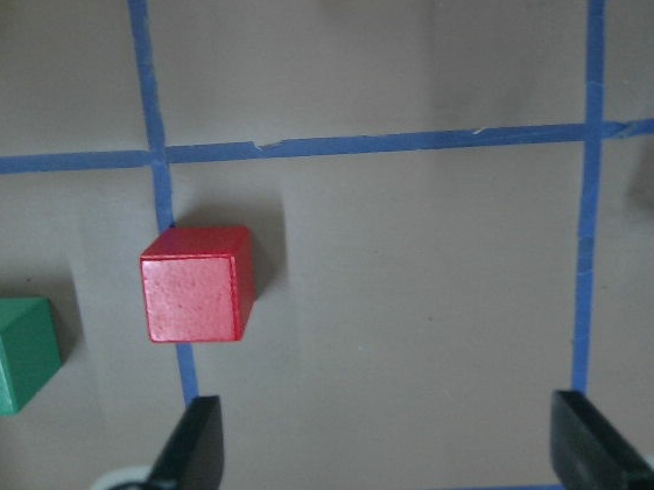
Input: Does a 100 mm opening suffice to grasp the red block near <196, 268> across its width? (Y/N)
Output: Y
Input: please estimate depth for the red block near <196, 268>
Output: 27.3 cm
